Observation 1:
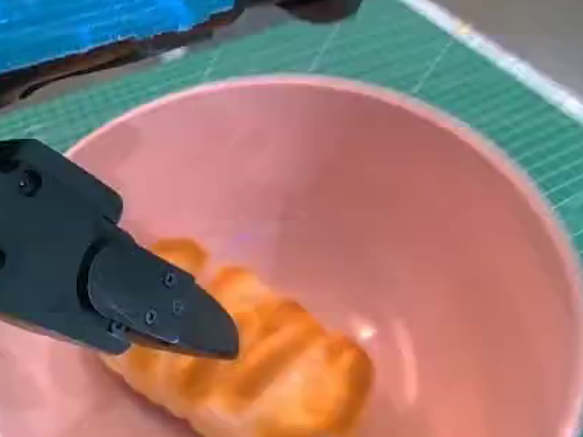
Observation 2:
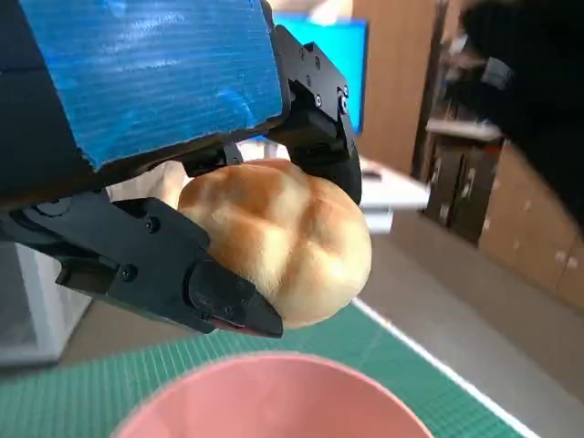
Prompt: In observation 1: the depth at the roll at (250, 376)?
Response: The z-distance from the camera to the roll at (250, 376) is 19.5 centimetres.

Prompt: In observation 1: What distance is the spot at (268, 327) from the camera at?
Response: The camera depth at the spot at (268, 327) is 20.7 centimetres.

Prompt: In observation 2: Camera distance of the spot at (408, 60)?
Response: From the look of it, the spot at (408, 60) is 288.6 centimetres from the camera.

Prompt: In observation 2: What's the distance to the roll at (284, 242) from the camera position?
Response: From the lens, the roll at (284, 242) is about 12.8 centimetres away.

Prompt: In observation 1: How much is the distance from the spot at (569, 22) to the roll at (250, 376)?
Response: The actual distance between the spot at (569, 22) and the roll at (250, 376) is close to 193.3 centimetres.

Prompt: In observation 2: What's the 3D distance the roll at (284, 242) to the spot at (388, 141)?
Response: The real-world distance between the roll at (284, 242) and the spot at (388, 141) is approximately 313.5 centimetres.

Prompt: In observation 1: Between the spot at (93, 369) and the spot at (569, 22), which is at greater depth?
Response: Comparing how far the spot at (93, 369) and the spot at (569, 22) are from the camera, the farther is the spot at (569, 22).

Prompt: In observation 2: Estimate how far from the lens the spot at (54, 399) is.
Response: The spot at (54, 399) lies at roughly 35.4 centimetres from the camera.

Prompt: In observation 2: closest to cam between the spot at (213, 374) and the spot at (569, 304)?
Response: Comparing the spot at (213, 374) and the spot at (569, 304), the smaller distance from the camera belongs to the spot at (213, 374).

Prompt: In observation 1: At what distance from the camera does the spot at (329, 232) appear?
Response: The distance between the lens and the spot at (329, 232) is 27.8 centimetres.

